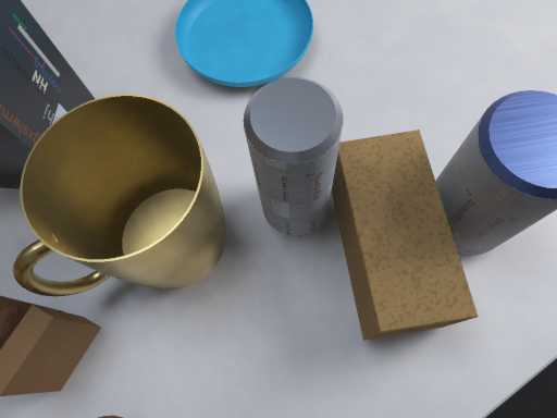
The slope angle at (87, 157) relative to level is 88 degrees.
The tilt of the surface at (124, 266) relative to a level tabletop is 89 degrees.
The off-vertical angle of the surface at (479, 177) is 0 degrees.
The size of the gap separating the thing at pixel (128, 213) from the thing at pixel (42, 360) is 6 millimetres.
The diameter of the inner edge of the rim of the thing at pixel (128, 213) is 96 millimetres.
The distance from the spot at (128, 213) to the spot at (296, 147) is 184 millimetres.
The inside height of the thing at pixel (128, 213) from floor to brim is 117 millimetres.
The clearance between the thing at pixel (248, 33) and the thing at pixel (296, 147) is 89 millimetres.
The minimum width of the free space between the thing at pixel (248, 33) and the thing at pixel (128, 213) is 98 millimetres.
